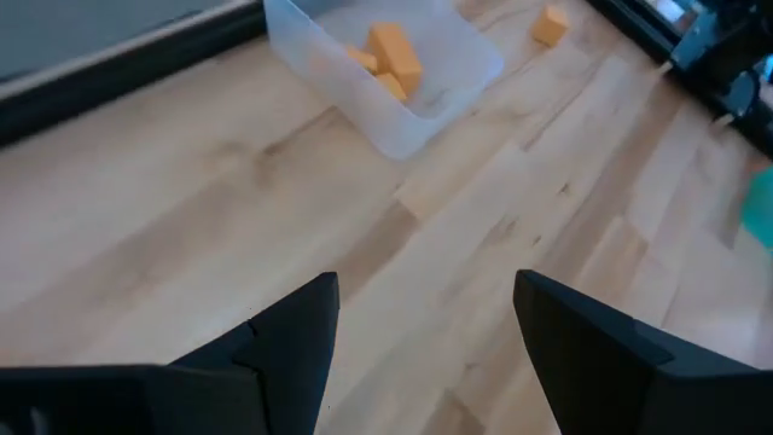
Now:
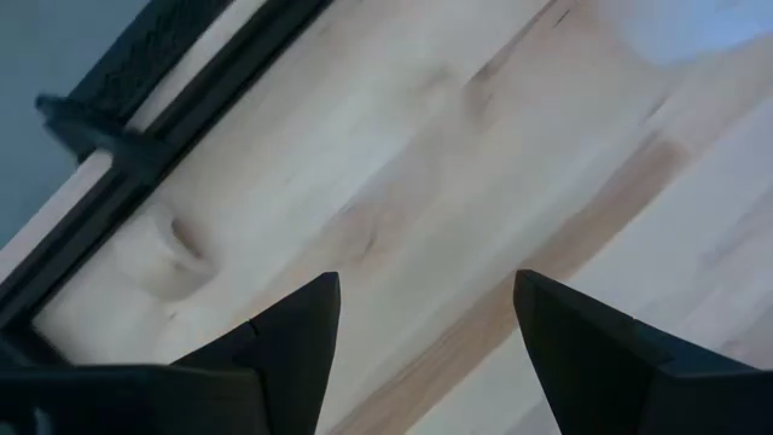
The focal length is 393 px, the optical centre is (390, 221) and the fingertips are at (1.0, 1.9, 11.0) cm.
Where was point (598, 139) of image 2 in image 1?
[358, 202]
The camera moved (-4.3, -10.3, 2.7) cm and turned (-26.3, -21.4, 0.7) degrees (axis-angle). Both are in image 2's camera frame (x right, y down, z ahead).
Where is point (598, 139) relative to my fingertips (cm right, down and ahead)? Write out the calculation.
Match in image 1: (358, 202)
Lens distortion: small
Without the rotation = (358, 202) rotated by (26.3, 21.4, -0.7) degrees = (516, -6)
Disparity in y = -6 - 139 = -145 px
Pixels from centre = -6 - 221 = -227 px
Depth = (focal length · move down - pixels from centre · move ahead) / disparity = (393 · (-10.3) - (-227) · 2.7) / (-145) = (-4047.9 - (-612.9)) / (-145) = -3435 / (-145) = 23.7 cm
Right of the camera ≈ 12.7 cm
Down from the camera ≈ -5.0 cm
From the fingertips = (right, down, depth) - fingertips = (12.7, -5.0, 23.7) - (1.0, 1.9, 11.0) = (11.7, -6.9, 12.7) cm
Would closing now pinch that exact spot? no
